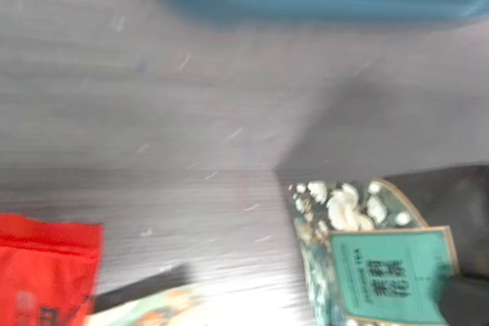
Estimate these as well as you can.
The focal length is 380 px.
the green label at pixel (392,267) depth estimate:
0.14 m
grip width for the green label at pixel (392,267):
0.04 m
